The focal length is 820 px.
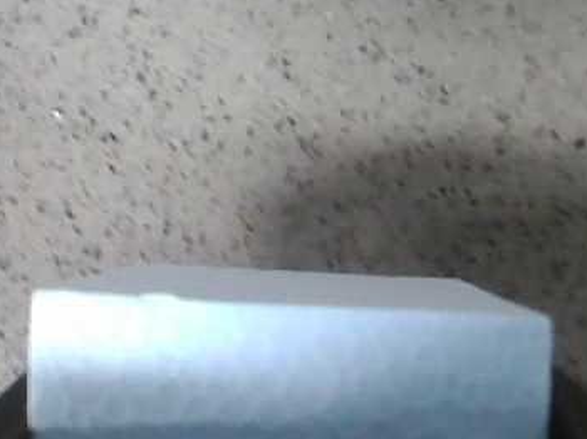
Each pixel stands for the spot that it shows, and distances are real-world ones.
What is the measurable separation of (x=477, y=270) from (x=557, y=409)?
96 mm

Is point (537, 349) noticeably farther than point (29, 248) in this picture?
No

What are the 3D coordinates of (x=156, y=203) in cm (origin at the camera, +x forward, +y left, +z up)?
(19.9, 3.3, 0.4)

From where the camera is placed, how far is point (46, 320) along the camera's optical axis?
0.315ft

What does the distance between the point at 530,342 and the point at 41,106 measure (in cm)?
14.7

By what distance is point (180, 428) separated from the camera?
0.315ft

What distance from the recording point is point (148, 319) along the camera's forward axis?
0.315 feet

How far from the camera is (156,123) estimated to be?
199mm

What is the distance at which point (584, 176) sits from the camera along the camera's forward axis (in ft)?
0.608

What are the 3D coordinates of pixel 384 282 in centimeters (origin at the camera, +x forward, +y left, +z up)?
(13.9, -1.5, -1.1)

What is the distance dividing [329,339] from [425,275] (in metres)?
0.097

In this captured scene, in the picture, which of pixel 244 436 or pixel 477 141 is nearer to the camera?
pixel 244 436

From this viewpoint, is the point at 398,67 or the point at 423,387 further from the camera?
the point at 398,67

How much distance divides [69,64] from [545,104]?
0.115 meters

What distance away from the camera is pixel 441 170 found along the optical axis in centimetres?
19.0

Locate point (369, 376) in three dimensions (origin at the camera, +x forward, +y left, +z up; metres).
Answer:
(0.096, -0.009, -0.018)

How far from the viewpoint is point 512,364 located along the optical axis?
0.096 metres

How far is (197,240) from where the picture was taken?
0.197 metres

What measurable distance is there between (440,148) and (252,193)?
0.045 meters

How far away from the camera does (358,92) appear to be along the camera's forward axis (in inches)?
7.60
